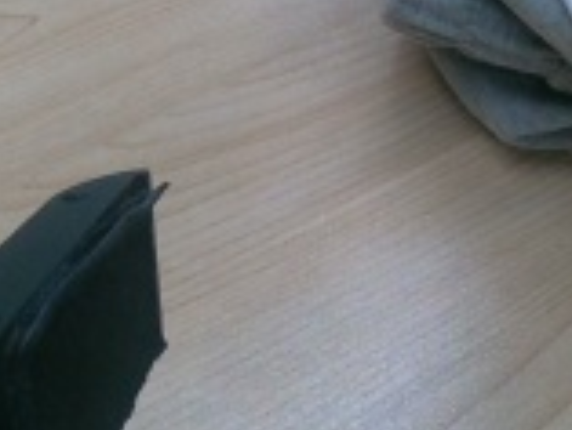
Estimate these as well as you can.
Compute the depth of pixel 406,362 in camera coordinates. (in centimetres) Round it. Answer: Its depth is about 17 cm.
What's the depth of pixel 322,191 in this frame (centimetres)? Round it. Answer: That's 19 cm.
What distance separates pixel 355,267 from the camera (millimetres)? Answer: Depth: 181 mm.
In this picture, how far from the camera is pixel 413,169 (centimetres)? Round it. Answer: Depth: 19 cm.
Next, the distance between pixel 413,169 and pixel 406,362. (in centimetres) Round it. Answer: The distance is about 5 cm.
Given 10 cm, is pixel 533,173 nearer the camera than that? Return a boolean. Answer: false
